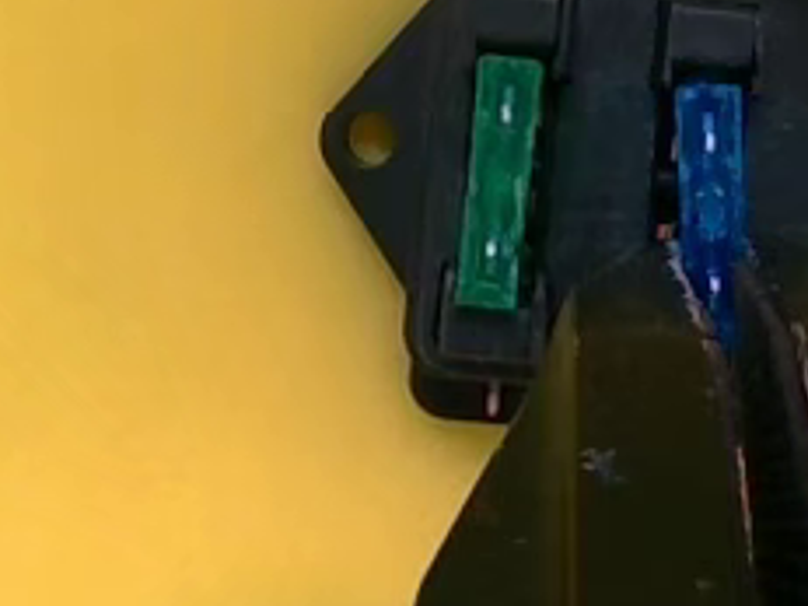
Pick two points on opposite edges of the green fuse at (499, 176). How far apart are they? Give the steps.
Actual span ~ 2.0 cm
Edge pixels: (486, 308), (512, 57)
Span in pixels = sqrt((512 - 486)**2 + (308 - 57)**2) = 252 px
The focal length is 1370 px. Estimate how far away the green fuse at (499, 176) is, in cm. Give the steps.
Depth = focal length * actual span / span in pixels = 1370 * 2.0 / 252 = 10.9 cm
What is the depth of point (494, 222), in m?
0.110
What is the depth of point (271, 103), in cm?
13.1
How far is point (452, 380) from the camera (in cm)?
12.5
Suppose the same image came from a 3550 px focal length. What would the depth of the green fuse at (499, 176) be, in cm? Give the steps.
Depth = focal length * actual span / span in pixels = 3550 * 2.0 / 252 = 28.2 cm
